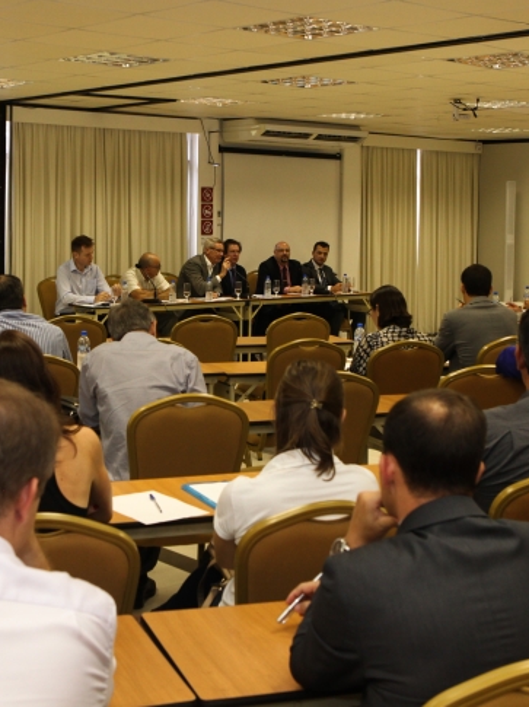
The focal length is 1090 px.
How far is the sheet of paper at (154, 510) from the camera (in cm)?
342.2
